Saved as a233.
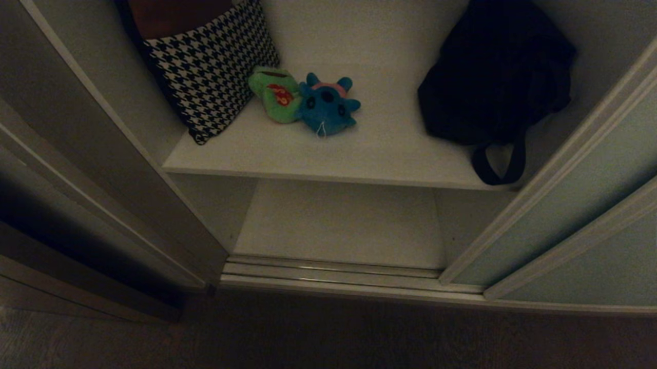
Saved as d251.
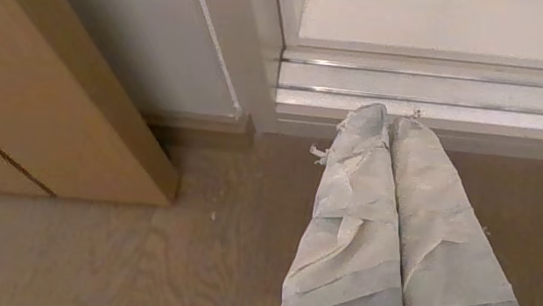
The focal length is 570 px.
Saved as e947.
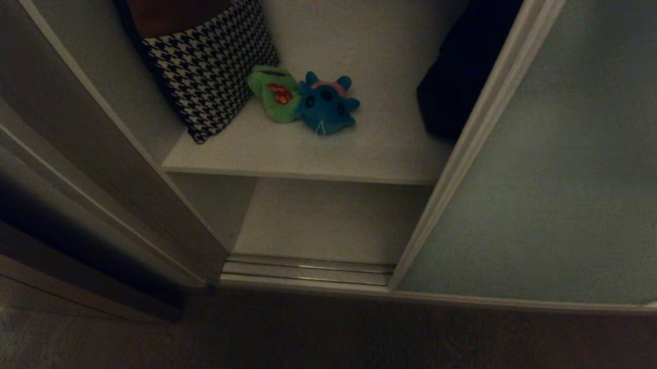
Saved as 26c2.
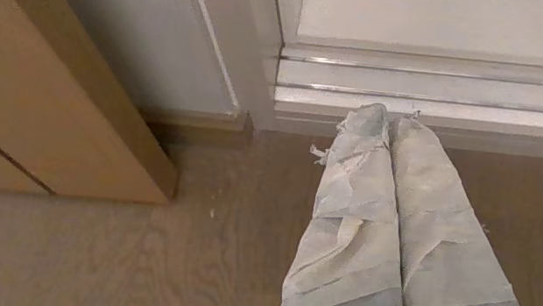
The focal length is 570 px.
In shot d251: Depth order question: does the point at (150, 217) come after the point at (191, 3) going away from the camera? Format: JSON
{"value": true}
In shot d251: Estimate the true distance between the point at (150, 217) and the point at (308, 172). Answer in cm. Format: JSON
{"value_cm": 22.4}
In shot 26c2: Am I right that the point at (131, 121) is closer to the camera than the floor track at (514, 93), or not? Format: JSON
{"value": true}
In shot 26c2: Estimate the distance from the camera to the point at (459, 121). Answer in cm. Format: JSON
{"value_cm": 73.6}
